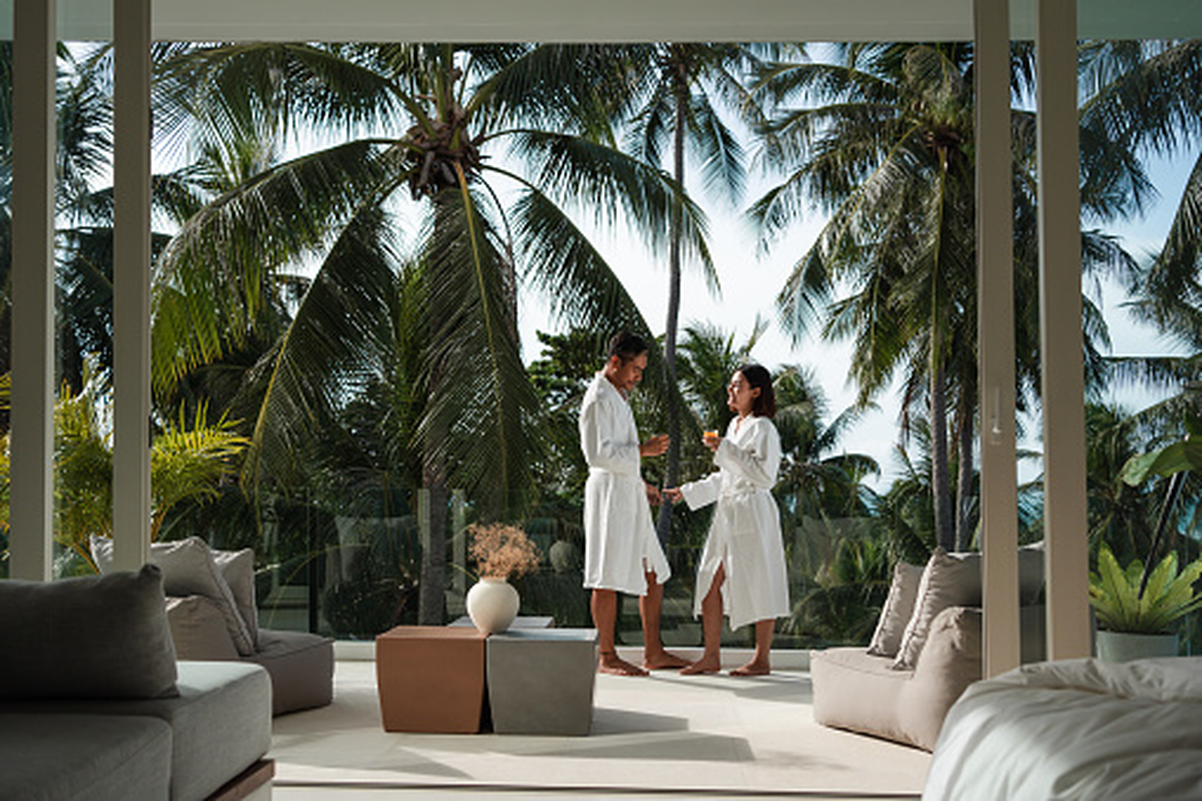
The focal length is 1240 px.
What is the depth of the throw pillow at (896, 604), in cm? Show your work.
Edges: (911, 564), (881, 656)
True size ≈ 37.2 cm
Size in pixels = √((911 − 881)² + (656 − 564)²) = 97 px
Depth = focal length × true size / size in pixels = 1240 × 37.2 / 97 = 475.5 cm
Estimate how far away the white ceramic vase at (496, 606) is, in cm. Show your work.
Edges: (489, 577), (489, 635)
True size ≈ 22.0 cm
Size in pixels = 635 − 577 = 58 px
Depth = focal length × true size / size in pixels = 1240 × 22.0 / 58 = 470.3 cm
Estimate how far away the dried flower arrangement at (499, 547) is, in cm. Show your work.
Edges: (468, 551), (540, 551)
True size ≈ 28.8 cm
Size in pixels = 540 − 468 = 72 px
Depth = focal length × true size / size in pixels = 1240 × 28.8 / 72 = 496.0 cm
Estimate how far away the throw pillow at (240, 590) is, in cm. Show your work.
Edges: (248, 548), (255, 645)
True size ≈ 39.6 cm
Size in pixels = √((255 − 248)² + (645 − 548)²) = 97 px
Depth = focal length × true size / size in pixels = 1240 × 39.6 / 97 = 506.2 cm
